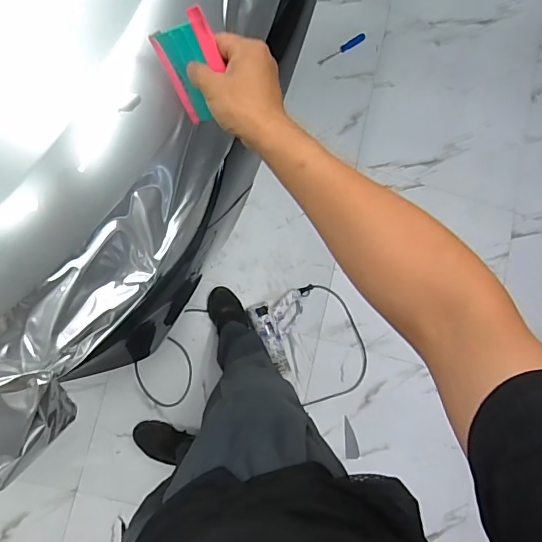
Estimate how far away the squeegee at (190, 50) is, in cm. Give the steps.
Opposite edges: (165, 29), (211, 120)
Real span: about 10.8 cm
Span in the image = sqrt((211 - 165)^2 + (120 - 29)^2) = 102 px
Focal length: about 450 px
Depth = focal length * real span / span in the image = 450 * 10.8 / 102 = 47.6 cm
